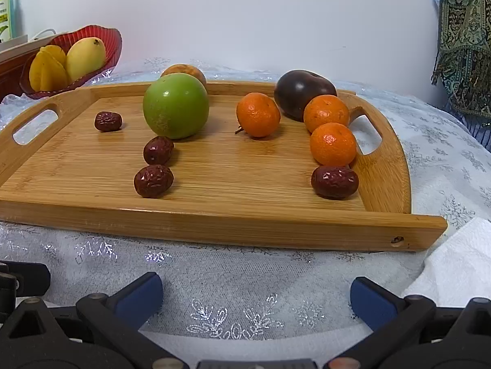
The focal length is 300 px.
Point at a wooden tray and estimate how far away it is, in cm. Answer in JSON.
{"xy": [239, 189], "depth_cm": 20.2}
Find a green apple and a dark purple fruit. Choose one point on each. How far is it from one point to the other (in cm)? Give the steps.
Green apple: pixel (176, 101), depth ~ 22.7 cm
Dark purple fruit: pixel (332, 182), depth ~ 19.0 cm
Offset in the image plane ~ 13.2 cm
Depth offset = 22.7 - 19.0 = 3.7 cm
Distance = sqrt(offset in the image plane**2 + depth offset**2) = sqrt(13.2**2 + 3.7**2) = 13.7 cm
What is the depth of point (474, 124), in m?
0.525
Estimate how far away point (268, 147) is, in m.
0.251
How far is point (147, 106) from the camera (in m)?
0.232
